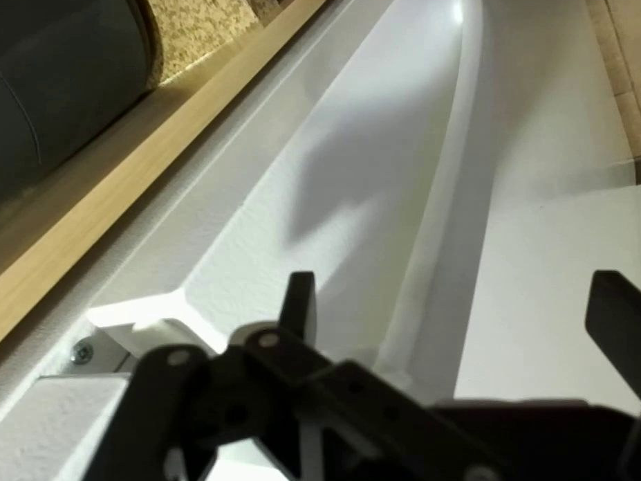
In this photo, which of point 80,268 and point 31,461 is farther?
point 80,268

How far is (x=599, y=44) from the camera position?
105.3cm

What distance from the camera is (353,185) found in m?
0.238

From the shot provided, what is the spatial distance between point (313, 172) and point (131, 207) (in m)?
0.118

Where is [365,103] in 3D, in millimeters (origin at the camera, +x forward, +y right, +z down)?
(263, 24, -71)

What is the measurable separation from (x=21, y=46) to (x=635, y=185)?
1146 millimetres

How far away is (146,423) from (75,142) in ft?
1.272

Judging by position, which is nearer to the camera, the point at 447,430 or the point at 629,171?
the point at 447,430

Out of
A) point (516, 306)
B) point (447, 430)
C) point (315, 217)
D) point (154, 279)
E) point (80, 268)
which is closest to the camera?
point (447, 430)

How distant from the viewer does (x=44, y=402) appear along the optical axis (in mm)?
167

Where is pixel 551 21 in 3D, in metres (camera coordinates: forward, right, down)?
(0.706, 0.333, -0.316)

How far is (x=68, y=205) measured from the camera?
26.1 centimetres

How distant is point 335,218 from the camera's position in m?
0.225

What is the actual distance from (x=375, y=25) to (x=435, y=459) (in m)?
0.270

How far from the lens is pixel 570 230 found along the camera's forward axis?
0.544 metres

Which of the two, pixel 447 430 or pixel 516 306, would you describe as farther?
pixel 516 306

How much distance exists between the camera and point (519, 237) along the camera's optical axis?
0.408 meters

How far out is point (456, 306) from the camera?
0.164 metres

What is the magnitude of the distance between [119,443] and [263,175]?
0.439ft

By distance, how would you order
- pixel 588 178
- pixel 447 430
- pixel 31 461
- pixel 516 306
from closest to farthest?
pixel 447 430
pixel 31 461
pixel 516 306
pixel 588 178

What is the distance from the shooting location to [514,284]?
0.376 meters

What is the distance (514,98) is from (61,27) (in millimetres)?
386

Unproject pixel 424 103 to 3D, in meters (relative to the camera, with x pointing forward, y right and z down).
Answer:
(0.301, 0.063, -0.083)
